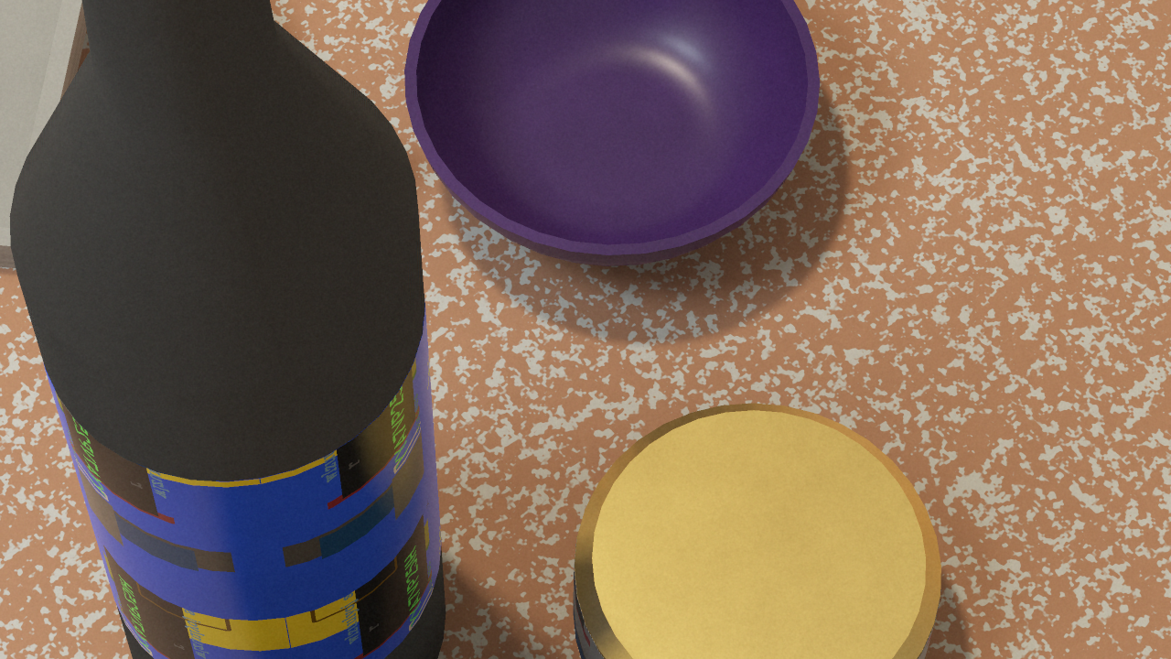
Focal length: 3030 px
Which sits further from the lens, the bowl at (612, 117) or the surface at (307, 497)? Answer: The bowl at (612, 117).
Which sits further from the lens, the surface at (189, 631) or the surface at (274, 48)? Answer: The surface at (189, 631).
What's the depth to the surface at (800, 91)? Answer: 30 inches.
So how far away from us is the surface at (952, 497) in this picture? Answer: 29 inches.
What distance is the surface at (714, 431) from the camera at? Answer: 28 inches.
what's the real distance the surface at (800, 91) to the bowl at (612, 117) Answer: 2 inches.
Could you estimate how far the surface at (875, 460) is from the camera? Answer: 28 inches.
